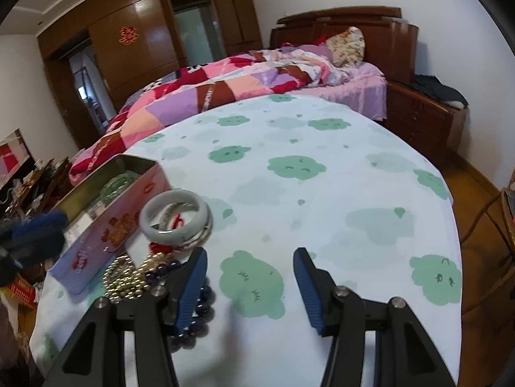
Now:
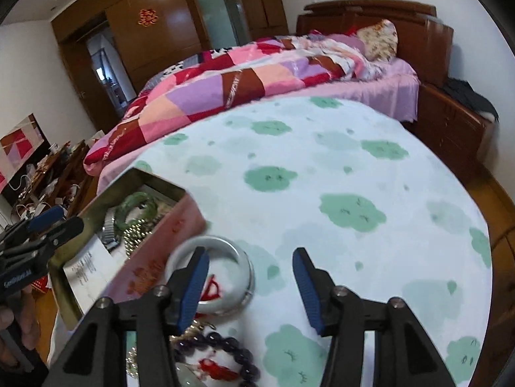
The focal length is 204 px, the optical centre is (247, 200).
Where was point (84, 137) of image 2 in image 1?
[67, 155]
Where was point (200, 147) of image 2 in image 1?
[174, 141]
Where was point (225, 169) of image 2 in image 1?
[194, 153]
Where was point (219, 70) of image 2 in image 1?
[194, 84]
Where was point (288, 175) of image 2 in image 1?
[243, 150]
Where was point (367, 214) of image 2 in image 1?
[308, 167]
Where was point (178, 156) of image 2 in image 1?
[156, 150]
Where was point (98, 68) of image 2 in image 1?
[80, 87]
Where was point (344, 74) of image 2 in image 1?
[311, 81]
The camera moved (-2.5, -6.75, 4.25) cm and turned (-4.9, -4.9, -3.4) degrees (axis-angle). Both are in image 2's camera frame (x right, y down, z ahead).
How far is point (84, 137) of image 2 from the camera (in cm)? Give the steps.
Match in image 1: (67, 155)
Lens distortion: too large to triangulate
Depth ~ 216.0 cm
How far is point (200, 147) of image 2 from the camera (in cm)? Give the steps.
Match in image 1: (174, 141)
Lens distortion: too large to triangulate
Depth ~ 33.5 cm
